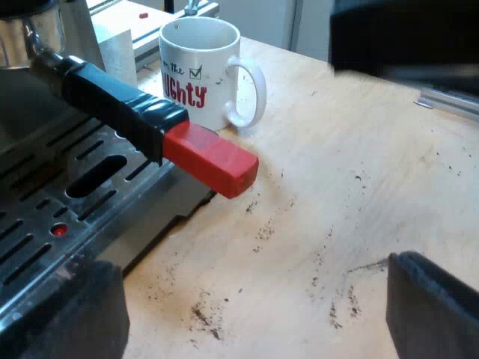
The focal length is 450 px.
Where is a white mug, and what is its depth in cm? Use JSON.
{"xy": [200, 59], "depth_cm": 43.3}
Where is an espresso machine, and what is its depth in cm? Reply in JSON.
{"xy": [87, 202], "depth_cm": 32.3}
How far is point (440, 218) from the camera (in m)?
0.416
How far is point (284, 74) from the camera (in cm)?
60.6
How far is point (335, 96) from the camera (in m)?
0.570
